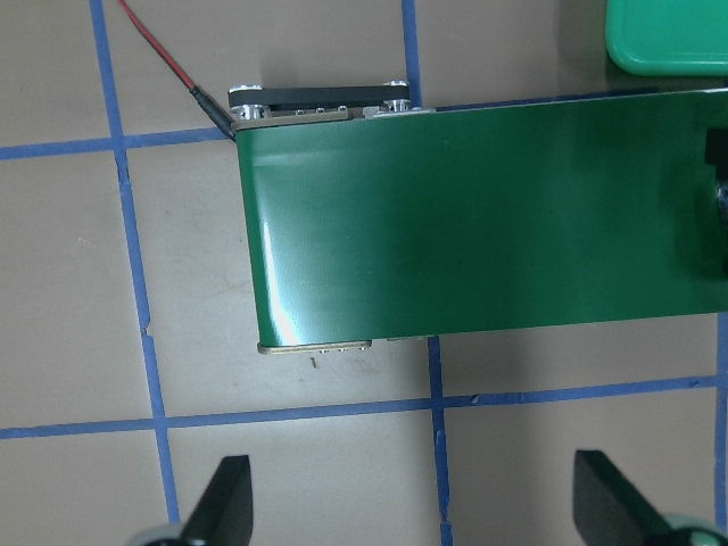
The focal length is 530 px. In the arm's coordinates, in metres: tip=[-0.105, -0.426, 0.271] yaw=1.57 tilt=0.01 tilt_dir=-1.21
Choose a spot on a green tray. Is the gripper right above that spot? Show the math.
Green tray: at (655, 36)
Spot straight below the gripper: (390, 323)
Offset right in the picture ≈ 0.207 m
Offset up in the picture ≈ 0.204 m
Picture right, in the arm's axes = (cos(yaw), sin(yaw)) = (cos(1.57), sin(1.57)) = (0.001, 1.000)
Picture up, in the arm's axes = (-sin(yaw), cos(yaw)) = (-1.000, 0.001)
Move = offset right × picture right + offset up × picture up = 0.207 × (0.001, 1.000) + 0.204 × (-1.000, 0.001) = (-0.204, 0.207) m
Goal = tip + move = (-0.105, -0.426) + (-0.204, 0.207) = (-0.309, -0.219) m
Distance to move = √((-0.204)² + 0.207²) = 0.291 m
Lined up (within 0.02 m)? 0.291 ≥ 0.02, so no
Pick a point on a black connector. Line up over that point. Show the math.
Black connector: at (216, 113)
Spot straight below the gripper: (390, 323)
Offset right in the picture ≈ -0.131 m
Offset up in the picture ≈ 0.156 m
Picture right, in the arm's axes = (cos(yaw), sin(yaw)) = (cos(1.57), sin(1.57)) = (0.001, 1.000)
Picture up, in the arm's axes = (-sin(yaw), cos(yaw)) = (-1.000, 0.001)
Move = offset right × picture right + offset up × picture up = -0.131 × (0.001, 1.000) + 0.156 × (-1.000, 0.001) = (-0.156, -0.131) m
Goal = tip + move = (-0.105, -0.426) + (-0.156, -0.131) = (-0.261, -0.557) m
Distance to move = √((-0.156)² + (-0.131)²) = 0.204 m
Lined up before moving (within 0.02 m)? 0.204 ≥ 0.02, so no
